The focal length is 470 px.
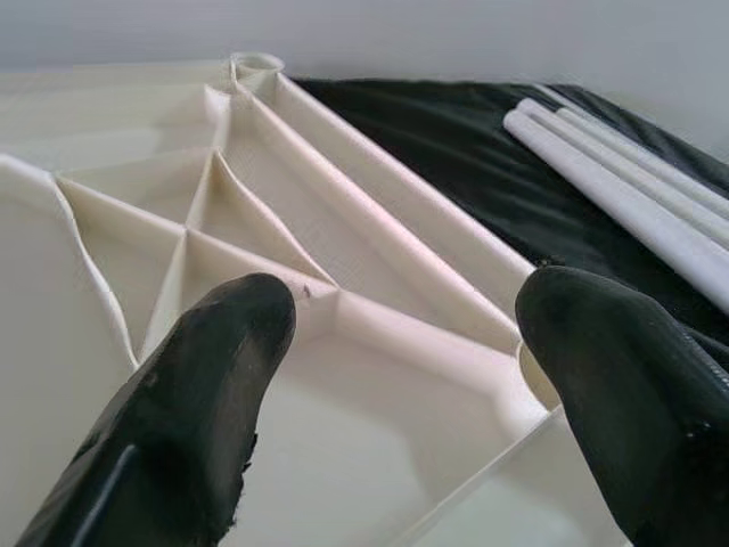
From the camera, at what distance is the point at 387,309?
23.3 cm

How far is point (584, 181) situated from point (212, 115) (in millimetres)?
333

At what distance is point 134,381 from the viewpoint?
2.40 inches

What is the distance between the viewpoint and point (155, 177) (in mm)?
301

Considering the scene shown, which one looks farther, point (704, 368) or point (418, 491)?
point (418, 491)

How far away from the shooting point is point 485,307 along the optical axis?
10.11 inches

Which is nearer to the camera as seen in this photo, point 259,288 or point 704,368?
point 704,368

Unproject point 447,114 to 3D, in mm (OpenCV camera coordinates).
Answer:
(88, -175, 513)

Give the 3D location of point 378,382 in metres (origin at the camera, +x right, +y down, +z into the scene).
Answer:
(0.005, 0.053, 0.222)

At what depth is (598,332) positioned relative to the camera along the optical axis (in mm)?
73

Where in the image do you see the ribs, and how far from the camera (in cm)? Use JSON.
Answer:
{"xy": [262, 215], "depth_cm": 28.6}

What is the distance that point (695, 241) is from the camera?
355 millimetres

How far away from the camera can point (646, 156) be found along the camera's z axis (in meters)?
0.46

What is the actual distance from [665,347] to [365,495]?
0.475 ft

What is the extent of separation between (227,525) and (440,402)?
0.535 feet

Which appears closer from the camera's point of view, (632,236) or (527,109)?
(632,236)

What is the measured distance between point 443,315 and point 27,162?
0.869ft

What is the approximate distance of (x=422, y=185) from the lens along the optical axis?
32.5 cm
